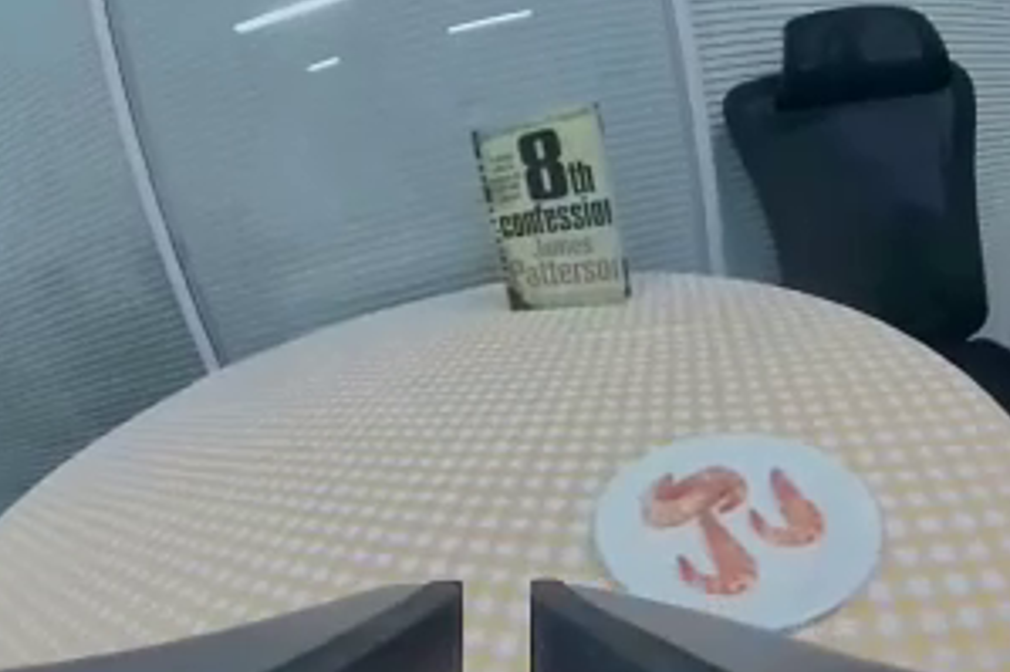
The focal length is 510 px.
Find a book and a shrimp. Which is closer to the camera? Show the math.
Book: at (552, 211), depth ≈ 64.1 cm
Shrimp: at (724, 575), depth ≈ 22.9 cm
Depths: 22.9 < 64.1
Answer: shrimp
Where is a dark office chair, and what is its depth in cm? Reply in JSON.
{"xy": [890, 190], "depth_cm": 80.2}
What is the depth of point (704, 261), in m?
1.024
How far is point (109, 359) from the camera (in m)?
1.008
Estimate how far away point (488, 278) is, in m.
1.010
